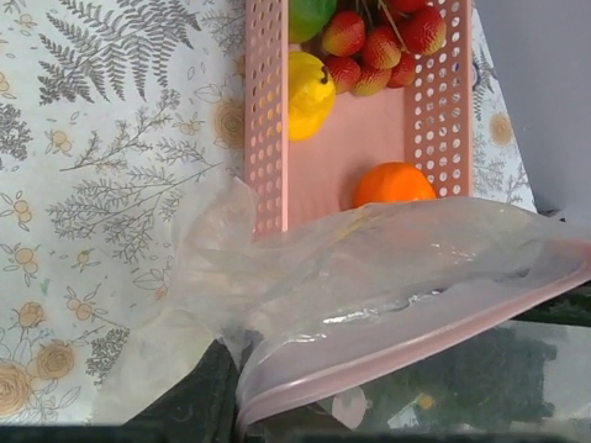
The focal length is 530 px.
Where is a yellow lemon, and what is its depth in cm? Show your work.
Position in the image: (312, 89)
Edges: (311, 54), (311, 136)
Size in pixels = 136 - 54 = 82 px
True size ~ 6.6 cm
Depth = focal length * true size / size in pixels = 530 * 6.6 / 82 = 42.7 cm
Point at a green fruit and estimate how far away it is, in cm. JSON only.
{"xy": [309, 15], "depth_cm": 45.4}
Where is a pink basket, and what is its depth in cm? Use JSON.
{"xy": [407, 124], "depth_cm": 55.9}
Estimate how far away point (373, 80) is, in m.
0.504
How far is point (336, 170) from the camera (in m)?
0.523
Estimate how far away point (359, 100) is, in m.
0.537
